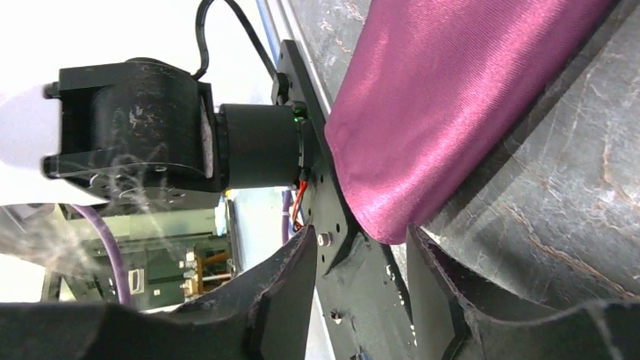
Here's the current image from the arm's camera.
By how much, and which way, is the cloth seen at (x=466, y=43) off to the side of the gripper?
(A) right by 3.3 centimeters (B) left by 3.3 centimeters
A
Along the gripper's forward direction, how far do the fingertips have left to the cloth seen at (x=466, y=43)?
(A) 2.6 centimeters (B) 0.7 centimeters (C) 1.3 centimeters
A
